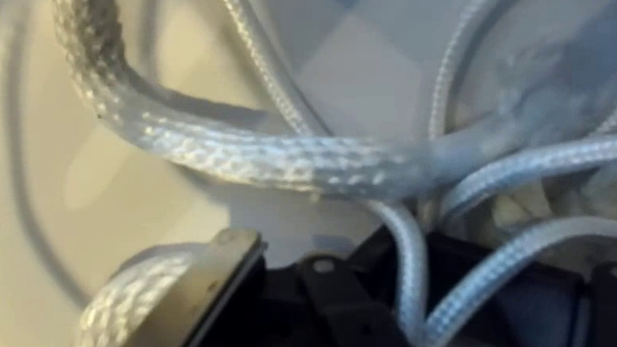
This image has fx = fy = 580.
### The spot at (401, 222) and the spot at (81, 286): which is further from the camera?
the spot at (81, 286)

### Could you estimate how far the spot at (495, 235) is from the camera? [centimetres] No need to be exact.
15 cm

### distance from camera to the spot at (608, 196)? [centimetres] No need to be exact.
15 cm

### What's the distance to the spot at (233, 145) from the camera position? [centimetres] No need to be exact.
15 cm

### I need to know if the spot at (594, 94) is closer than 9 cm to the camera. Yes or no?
no

